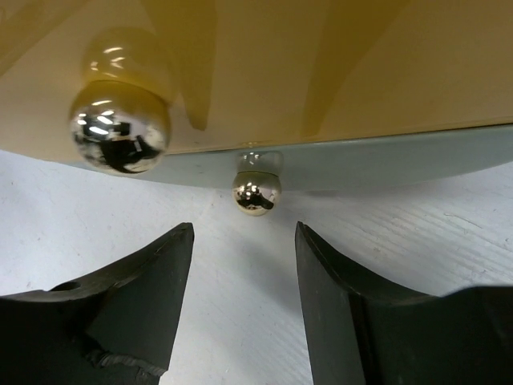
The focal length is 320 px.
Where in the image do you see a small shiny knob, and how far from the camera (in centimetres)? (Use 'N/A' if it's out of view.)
(256, 192), 14 cm
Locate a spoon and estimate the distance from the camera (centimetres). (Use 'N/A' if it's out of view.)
N/A
